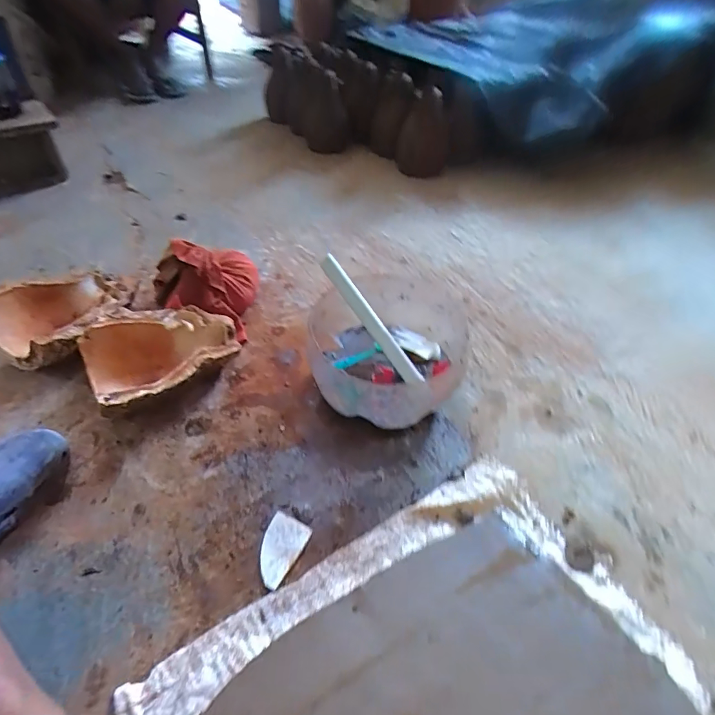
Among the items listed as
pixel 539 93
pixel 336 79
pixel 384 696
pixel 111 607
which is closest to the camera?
pixel 384 696

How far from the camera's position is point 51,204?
3.705 feet

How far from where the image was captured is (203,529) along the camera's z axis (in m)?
0.560

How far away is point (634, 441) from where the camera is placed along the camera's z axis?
66.3 centimetres

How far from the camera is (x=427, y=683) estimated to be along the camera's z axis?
0.396 m

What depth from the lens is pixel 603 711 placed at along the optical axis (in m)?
0.379

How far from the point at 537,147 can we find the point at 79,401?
1.296 m

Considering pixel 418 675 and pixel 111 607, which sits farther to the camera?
pixel 111 607

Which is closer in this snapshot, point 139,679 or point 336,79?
point 139,679

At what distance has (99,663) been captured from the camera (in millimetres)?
464

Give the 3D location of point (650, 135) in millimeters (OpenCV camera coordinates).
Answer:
(830, -631, 1246)

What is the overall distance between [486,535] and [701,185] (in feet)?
4.472

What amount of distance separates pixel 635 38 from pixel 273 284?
111.4cm

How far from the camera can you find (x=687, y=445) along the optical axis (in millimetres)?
662

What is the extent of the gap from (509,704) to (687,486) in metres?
0.423

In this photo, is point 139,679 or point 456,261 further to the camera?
point 456,261

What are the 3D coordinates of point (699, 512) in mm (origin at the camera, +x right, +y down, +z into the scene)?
(459, 207, 589)

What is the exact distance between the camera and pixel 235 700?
384 mm

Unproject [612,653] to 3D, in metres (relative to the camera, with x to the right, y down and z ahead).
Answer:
(0.238, 0.276, 0.410)

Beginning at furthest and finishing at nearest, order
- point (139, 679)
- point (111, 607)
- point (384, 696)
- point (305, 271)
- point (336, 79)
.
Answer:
1. point (336, 79)
2. point (305, 271)
3. point (111, 607)
4. point (139, 679)
5. point (384, 696)

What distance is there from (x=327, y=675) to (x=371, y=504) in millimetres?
215

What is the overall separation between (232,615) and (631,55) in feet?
4.919

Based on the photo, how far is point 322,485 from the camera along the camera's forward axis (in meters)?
0.607
